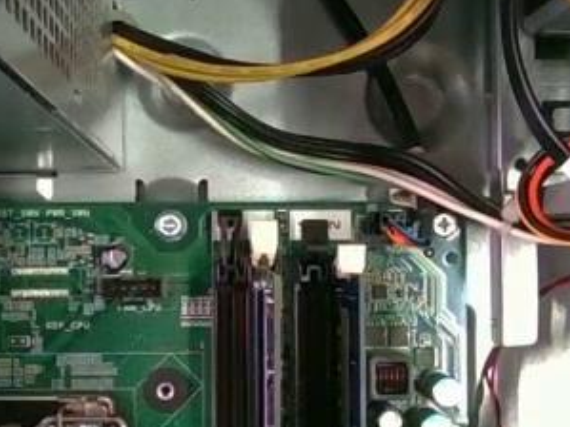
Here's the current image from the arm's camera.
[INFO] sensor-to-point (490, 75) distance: 21.8 centimetres
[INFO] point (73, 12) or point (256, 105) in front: point (73, 12)
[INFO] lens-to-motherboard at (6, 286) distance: 19.3 centimetres
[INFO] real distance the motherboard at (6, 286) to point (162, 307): 4.1 centimetres
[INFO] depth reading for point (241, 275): 19.5 centimetres
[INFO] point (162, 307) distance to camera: 19.7 centimetres
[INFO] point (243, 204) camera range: 20.2 centimetres
